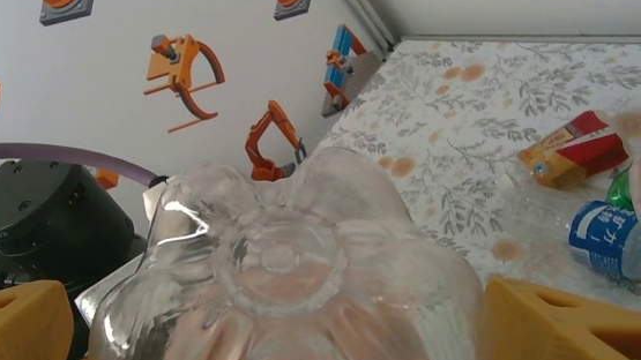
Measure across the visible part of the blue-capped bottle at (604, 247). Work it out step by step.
True size ≈ 6.4 cm
Opposite edges: (604, 202), (604, 272)
Apparent size = 272 − 202 = 70 px
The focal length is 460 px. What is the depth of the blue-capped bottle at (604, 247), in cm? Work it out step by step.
Depth = focal length × true size / apparent size = 460 × 6.4 / 70 = 42.1 cm
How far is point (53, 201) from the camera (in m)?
0.209
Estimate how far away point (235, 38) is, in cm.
87.4
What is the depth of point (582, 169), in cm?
49.0
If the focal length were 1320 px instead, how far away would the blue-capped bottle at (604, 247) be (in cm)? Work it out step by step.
Depth = focal length × true size / apparent size = 1320 × 6.4 / 70 = 120.7 cm
